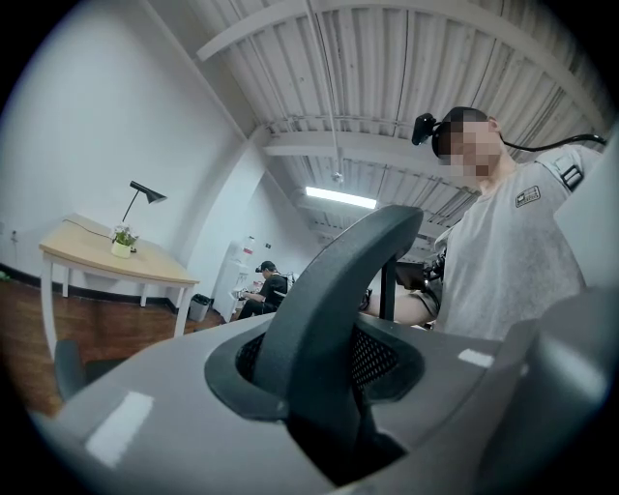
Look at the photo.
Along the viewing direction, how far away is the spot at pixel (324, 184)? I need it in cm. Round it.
approx. 294 centimetres

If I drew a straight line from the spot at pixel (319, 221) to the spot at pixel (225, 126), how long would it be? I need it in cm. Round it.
approx. 385 centimetres

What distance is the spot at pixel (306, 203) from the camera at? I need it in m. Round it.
approx. 3.61 metres

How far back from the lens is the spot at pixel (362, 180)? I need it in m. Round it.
approx. 2.42 metres

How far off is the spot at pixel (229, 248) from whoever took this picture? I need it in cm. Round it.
approx. 218 centimetres

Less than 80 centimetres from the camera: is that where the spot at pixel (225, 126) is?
no

